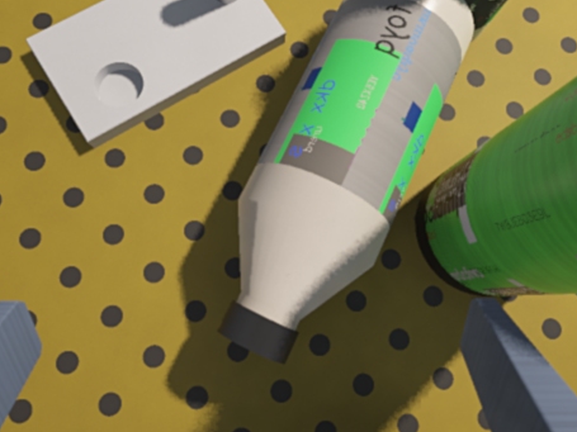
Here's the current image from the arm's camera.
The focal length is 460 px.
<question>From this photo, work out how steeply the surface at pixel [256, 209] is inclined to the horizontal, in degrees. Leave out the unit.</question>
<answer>52</answer>
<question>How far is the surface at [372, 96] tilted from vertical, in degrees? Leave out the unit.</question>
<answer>89</answer>
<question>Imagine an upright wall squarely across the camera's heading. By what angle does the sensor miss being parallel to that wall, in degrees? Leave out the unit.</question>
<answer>79</answer>
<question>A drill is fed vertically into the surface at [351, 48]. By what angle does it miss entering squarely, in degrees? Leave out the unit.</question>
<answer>30</answer>
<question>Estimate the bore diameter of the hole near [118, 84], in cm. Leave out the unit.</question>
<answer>2.4</answer>
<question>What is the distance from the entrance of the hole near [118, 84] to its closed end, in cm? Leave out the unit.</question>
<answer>0.7</answer>
